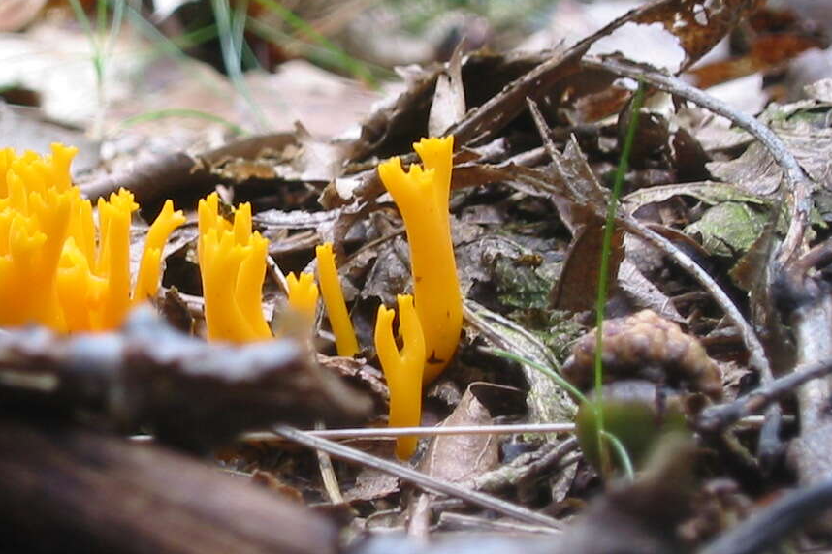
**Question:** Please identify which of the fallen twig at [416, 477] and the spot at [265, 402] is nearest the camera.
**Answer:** The spot at [265, 402].

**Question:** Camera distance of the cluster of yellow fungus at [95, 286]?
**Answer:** 0.209 meters.

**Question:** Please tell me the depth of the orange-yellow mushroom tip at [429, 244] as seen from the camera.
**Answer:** 0.219 meters.

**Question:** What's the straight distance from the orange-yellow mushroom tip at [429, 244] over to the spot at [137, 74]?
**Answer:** 0.210 meters.

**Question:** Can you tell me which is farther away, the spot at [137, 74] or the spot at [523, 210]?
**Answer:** The spot at [137, 74].

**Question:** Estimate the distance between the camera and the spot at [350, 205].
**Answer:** 0.254 meters.

